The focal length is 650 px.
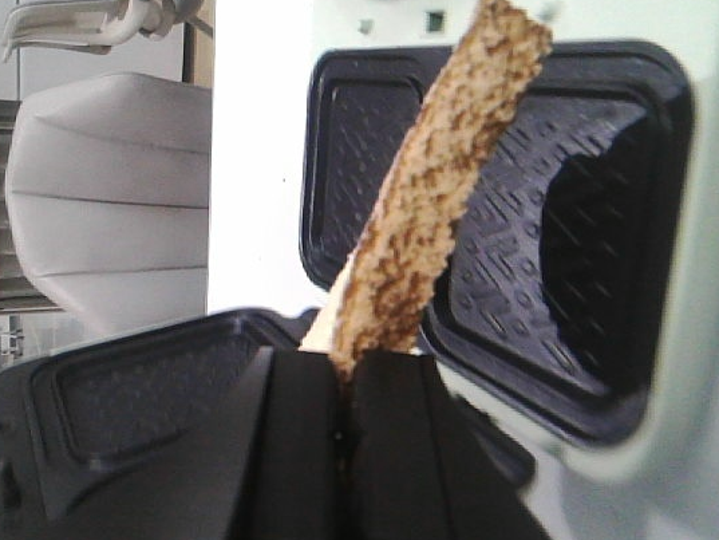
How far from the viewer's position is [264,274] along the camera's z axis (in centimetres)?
62.1

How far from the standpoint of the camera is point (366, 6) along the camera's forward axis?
339mm

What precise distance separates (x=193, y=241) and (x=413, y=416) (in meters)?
1.265

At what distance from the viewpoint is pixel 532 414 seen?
0.258m

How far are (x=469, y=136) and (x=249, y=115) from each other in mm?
541

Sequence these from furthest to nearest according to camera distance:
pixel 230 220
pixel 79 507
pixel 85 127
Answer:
pixel 85 127 > pixel 230 220 > pixel 79 507

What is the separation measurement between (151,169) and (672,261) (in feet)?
3.756

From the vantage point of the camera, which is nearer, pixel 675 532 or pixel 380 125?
pixel 675 532

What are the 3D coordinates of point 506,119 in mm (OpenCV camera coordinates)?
(28, -28, 124)

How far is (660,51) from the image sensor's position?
204 millimetres

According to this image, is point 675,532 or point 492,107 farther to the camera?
point 675,532

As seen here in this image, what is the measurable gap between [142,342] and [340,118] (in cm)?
17.0

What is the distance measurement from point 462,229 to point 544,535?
226 mm

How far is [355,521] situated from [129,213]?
49.89 inches

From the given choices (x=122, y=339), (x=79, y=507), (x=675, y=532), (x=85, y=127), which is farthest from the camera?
(x=85, y=127)

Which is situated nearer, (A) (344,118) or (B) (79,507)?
(B) (79,507)

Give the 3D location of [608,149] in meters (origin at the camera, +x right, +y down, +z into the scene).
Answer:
(0.085, -0.041, 0.226)

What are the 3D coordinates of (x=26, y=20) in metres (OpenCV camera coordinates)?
(-0.843, -0.630, 1.641)

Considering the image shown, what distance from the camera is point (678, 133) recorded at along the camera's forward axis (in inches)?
8.00

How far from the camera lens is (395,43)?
320 mm

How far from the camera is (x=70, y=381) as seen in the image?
1.108 feet

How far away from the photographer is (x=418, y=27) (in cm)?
30.3

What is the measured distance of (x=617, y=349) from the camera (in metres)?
0.225
